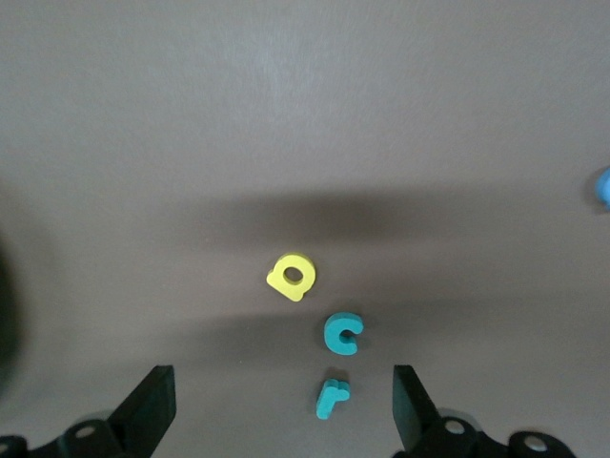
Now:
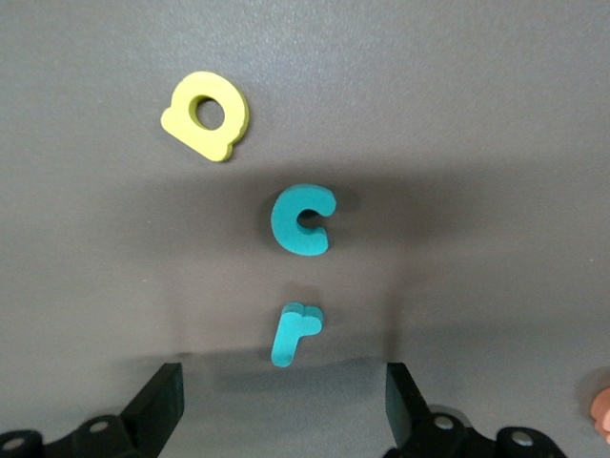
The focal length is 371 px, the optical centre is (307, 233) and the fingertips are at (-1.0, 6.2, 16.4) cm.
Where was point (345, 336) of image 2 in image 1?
[366, 401]
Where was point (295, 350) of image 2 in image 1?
[332, 409]
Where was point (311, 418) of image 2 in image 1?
[339, 451]
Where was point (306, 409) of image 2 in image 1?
[336, 446]
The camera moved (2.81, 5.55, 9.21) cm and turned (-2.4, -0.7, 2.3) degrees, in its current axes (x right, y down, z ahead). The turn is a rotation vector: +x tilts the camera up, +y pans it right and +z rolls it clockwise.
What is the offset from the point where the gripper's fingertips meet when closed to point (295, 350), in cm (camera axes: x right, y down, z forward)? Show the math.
Same point in image 1: (332, 409)
Lens distortion: small
With the camera's turn undone = (332, 409) rotated by (2.4, 0.7, -2.3) degrees = (343, 389)
Disparity in x = 343 - 295 = 48 px
Pixels from centre = 343 - 307 = 36 px
Depth = (focal length × move right - pixels from centre × move ahead) / disparity = (371 × 2.81 - 36 × 9.21) / 48 = (1042.51 - 331.56) / 48 = 710.95 / 48 = 14.8 cm
Right of the camera = (x - centre x) × depth / focal length = (295 - 307) × 14.8 / 371 = -0.5 cm
Down from the camera = (y - centre y) × depth / focal length = (350 - 233) × 14.8 / 371 = 4.7 cm
Offset = (right, down, depth) - fingertips = (-0.5, 4.7, 14.8) - (-1.0, 6.2, 16.4) = (0.5, -1.5, -1.6) cm
Is that point where the fingertips would close? maybe
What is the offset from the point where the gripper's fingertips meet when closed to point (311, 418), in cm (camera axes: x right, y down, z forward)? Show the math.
Same point in image 1: (339, 451)
Lens distortion: small
With the camera's turn undone = (339, 451) rotated by (2.4, 0.7, -2.3) degrees = (351, 429)
Disparity in x = 351 - 311 = 40 px
Pixels from centre = 351 - 307 = 44 px
Depth = (focal length × move right - pixels from centre × move ahead) / disparity = (371 × 2.81 - 44 × 9.21) / 40 = (1042.51 - 405.24) / 40 = 637.27 / 40 = 15.9 cm
Right of the camera = (x - centre x) × depth / focal length = (311 - 307) × 15.9 / 371 = 0.2 cm
Down from the camera = (y - centre y) × depth / focal length = (418 - 233) × 15.9 / 371 = 7.9 cm
Offset = (right, down, depth) - fingertips = (0.2, 7.9, 15.9) - (-1.0, 6.2, 16.4) = (1.2, 1.7, -0.5) cm
Is that point where the fingertips would close? maybe
